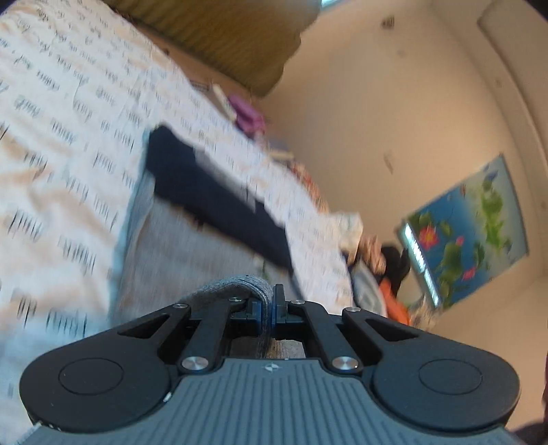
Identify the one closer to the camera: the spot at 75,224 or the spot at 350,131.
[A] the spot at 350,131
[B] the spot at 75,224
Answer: [B] the spot at 75,224
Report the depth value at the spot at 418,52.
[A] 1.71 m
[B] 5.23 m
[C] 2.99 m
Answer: [A] 1.71 m
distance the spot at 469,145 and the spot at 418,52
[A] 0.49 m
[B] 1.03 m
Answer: [B] 1.03 m
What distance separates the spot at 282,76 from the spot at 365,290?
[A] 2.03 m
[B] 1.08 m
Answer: [A] 2.03 m
